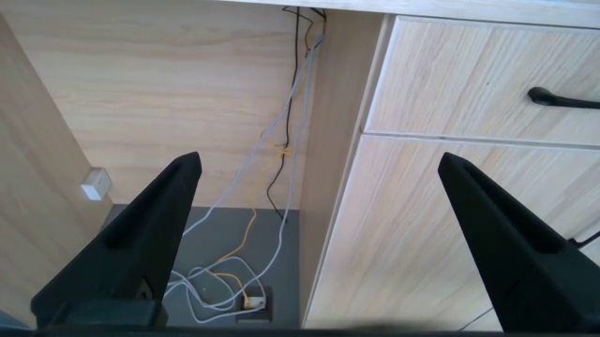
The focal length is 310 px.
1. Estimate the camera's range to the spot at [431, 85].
About 29.5 centimeters.
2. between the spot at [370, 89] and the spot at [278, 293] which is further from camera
The spot at [278, 293].
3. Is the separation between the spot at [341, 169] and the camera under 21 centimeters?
No.
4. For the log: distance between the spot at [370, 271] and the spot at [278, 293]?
About 54.6 centimeters.
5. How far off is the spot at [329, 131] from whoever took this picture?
About 52.6 centimeters.
